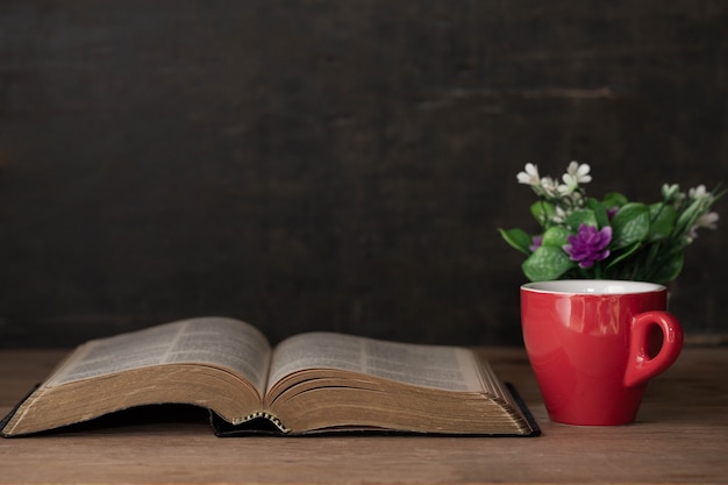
Measured along its longest side, the larger of the artificial flower bouquet near x=608, y=229 and the mug rim near x=593, y=286 is the artificial flower bouquet.
From one end to the other, the mug handle near x=641, y=347 is roughly 4.3 cm.
A gripper closing on the red ceramic mug near x=597, y=346 needs an opening of about 8.3 cm.
In reality, the mug handle near x=641, y=347 is 2.6 cm wide.
The purple flower near x=589, y=245 has a width of 2.8 cm.
